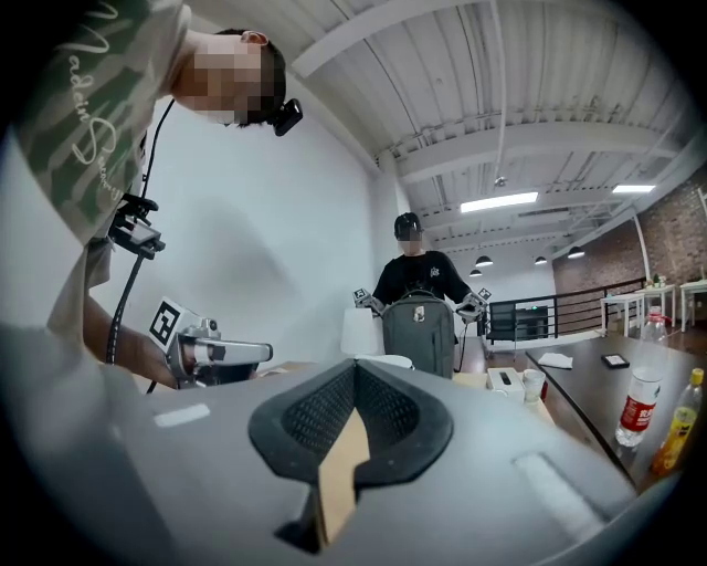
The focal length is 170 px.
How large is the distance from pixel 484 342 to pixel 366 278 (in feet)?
11.32

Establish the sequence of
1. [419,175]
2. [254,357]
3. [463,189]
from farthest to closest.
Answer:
[463,189] > [419,175] > [254,357]

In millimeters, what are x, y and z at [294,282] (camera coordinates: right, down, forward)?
(-307, 17, 793)

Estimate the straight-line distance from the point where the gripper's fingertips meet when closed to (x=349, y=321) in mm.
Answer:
564

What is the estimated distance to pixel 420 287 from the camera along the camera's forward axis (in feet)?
2.93

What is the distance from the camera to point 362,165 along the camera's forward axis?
1.61 meters

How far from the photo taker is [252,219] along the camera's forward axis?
0.63 m

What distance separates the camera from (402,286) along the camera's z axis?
97.6 centimetres

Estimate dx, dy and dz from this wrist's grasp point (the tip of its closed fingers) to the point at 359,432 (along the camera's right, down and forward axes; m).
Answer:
(0.016, 0.395, 0.277)

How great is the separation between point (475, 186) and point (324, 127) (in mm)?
2656

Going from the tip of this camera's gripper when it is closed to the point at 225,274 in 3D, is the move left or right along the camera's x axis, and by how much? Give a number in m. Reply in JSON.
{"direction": "left", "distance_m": 0.479}

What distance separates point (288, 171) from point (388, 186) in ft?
4.06

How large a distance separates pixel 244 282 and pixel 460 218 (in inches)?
156.28

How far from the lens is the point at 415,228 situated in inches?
36.34

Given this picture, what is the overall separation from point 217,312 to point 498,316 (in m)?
3.87

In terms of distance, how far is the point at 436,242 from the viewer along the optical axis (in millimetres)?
4782

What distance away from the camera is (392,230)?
159.8 centimetres

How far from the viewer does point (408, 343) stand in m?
0.64

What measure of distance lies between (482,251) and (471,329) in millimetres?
2408

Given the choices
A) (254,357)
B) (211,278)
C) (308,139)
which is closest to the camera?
(254,357)

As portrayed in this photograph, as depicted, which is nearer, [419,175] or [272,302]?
[272,302]

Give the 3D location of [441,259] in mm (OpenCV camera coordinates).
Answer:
(515, -120, 946)

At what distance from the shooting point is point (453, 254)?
4901mm

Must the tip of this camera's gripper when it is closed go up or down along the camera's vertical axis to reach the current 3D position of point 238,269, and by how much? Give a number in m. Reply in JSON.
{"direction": "up", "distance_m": 0.091}

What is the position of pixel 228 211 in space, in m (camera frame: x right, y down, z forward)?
(-0.512, -0.268, 0.541)

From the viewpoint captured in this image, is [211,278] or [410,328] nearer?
[211,278]
